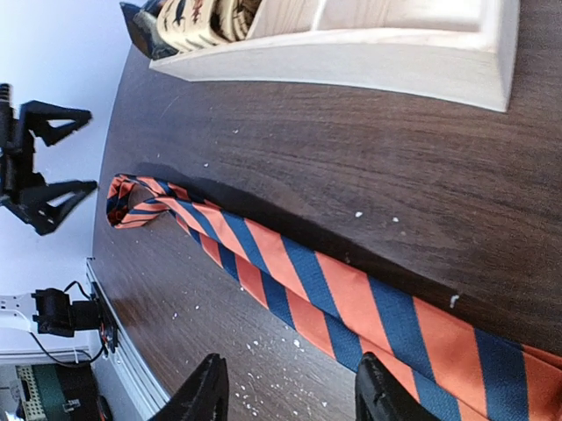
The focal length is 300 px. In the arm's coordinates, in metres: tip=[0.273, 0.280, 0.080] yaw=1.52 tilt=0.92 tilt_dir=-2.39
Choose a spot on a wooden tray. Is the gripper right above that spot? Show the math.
Wooden tray: pixel (448, 50)
Going straight down, the gripper lands at: (371, 332)
Offset right in the image ≈ 0.060 m
Offset up in the image ≈ 0.102 m
Image right, in the arm's axes = (cos(yaw), sin(yaw)) = (cos(1.52), sin(1.52)) = (0.051, 0.999)
Image up, in the arm's axes = (-sin(yaw), cos(yaw)) = (-0.999, 0.051)
Move = offset right · image right + offset up · image up = 0.060 · (0.051, 0.999) + 0.102 · (-0.999, 0.051) = (-0.099, 0.065) m
Goal = tip + move = (0.273, 0.280) + (-0.099, 0.065) = (0.174, 0.345) m
Length of the move = √((-0.099)² + 0.065²) = 0.118 m
Lined up (within 0.02 m)? 0.118 ≥ 0.02, so no
